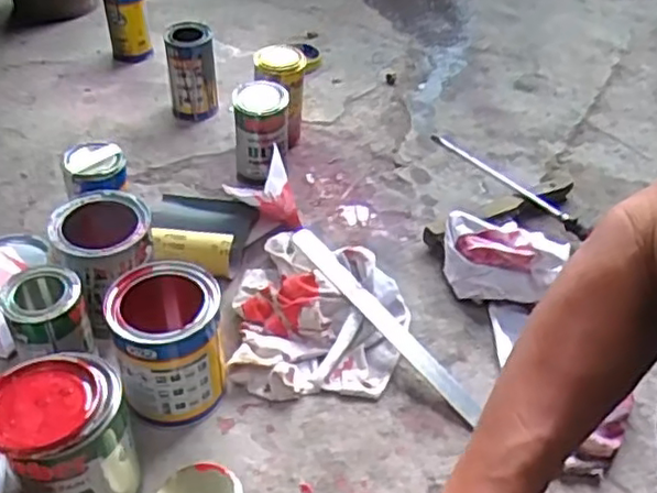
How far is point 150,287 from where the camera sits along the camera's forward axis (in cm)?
67.3

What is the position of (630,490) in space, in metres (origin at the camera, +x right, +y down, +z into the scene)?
(0.285, 0.231, 0.680)

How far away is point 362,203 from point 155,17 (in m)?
0.574

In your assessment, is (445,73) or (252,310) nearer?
(252,310)

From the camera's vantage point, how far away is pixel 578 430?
42.8 centimetres

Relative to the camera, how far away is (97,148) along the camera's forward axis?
0.779m

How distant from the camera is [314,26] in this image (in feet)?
4.299

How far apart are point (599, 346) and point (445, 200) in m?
0.550

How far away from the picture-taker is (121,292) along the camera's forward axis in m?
0.661

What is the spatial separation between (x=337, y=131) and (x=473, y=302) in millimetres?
379

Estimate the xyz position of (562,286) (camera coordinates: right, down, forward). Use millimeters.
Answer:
(145, 25, 444)

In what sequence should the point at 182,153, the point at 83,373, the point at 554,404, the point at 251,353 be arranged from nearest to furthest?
the point at 554,404
the point at 83,373
the point at 251,353
the point at 182,153

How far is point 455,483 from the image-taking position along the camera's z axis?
428 mm

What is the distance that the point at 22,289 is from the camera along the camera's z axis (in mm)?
646

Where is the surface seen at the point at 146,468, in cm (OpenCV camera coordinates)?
(-17.3, 21.1, 67.0)

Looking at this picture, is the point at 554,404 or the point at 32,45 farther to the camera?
the point at 32,45

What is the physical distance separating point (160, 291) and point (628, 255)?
16.68 inches

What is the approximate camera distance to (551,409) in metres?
0.417

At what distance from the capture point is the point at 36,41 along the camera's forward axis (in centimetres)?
115.0

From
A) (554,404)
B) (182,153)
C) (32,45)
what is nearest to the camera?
(554,404)

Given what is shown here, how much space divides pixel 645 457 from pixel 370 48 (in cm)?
81.5

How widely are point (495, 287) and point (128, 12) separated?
70.0 centimetres

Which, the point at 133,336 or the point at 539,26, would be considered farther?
the point at 539,26
